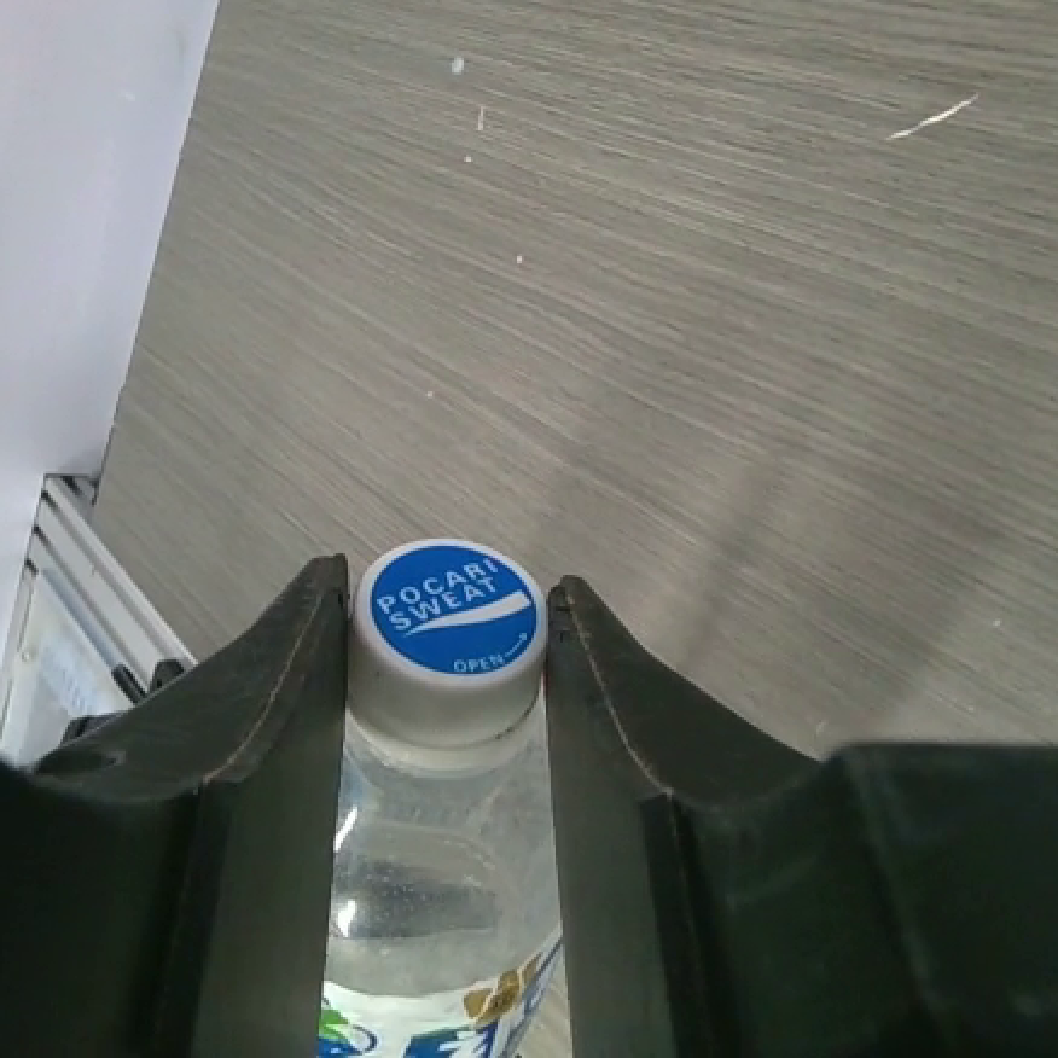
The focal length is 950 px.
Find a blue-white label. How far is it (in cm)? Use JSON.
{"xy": [455, 609], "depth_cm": 13.3}
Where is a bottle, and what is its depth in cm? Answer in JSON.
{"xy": [445, 907], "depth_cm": 14.4}
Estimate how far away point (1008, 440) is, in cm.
25.9
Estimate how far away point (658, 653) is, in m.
0.335
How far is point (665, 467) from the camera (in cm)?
33.4
